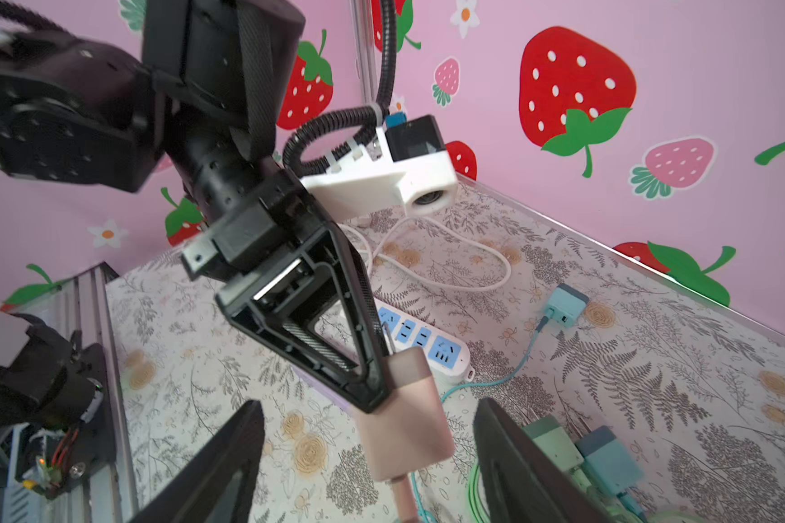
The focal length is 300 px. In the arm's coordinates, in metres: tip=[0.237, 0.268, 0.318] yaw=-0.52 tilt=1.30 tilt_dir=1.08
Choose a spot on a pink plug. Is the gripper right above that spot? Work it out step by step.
Pink plug: at (409, 417)
Where the gripper would land: (380, 471)
Error right in the picture ≈ 0.015 m
Error up in the picture ≈ 0.017 m
Picture right, in the arm's axes = (cos(yaw), sin(yaw)) = (cos(-0.52), sin(-0.52)) = (0.868, -0.497)
Picture up, in the arm's axes = (-sin(yaw), cos(yaw)) = (0.497, 0.868)
Move = error right × picture right + error up × picture up = 0.015 × (0.868, -0.497) + 0.017 × (0.497, 0.868) = (0.021, 0.007) m
Target = tip + move = (0.237, 0.268) + (0.021, 0.007) = (0.258, 0.275) m
Length of the move = √(0.021² + 0.007²) = 0.022 m
Lined up (within 0.02 m)? 0.022 ≥ 0.02, so no
